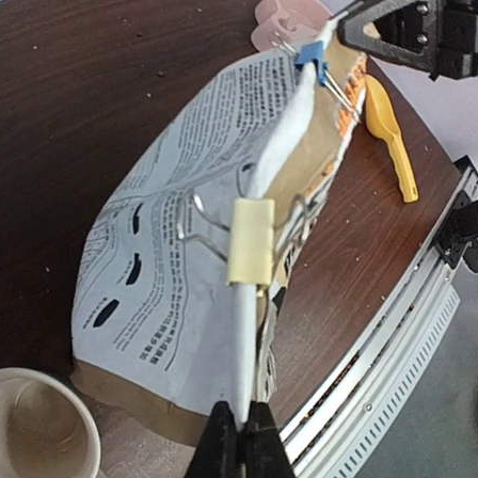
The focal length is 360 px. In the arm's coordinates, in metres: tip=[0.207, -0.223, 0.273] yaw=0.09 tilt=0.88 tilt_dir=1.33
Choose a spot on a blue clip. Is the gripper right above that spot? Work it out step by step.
Blue clip: at (311, 51)
Going straight down, the gripper lands at: (139, 384)
Offset right in the picture ≈ 0.034 m
Offset up in the picture ≈ 0.159 m
Picture right, in the arm's axes = (cos(yaw), sin(yaw)) = (cos(0.09), sin(0.09)) = (0.996, 0.090)
Picture up, in the arm's axes = (-sin(yaw), cos(yaw)) = (-0.090, 0.996)
Move = offset right * picture right + offset up * picture up = 0.034 * (0.996, 0.090) + 0.159 * (-0.090, 0.996) = (0.020, 0.161) m
New position = tip + move = (0.207, -0.223) + (0.020, 0.161) = (0.227, -0.062) m
Distance to move = sqrt(0.020^2 + 0.161^2) = 0.162 m
Lined up (within 0.02 m)? 0.162 >= 0.02, so no
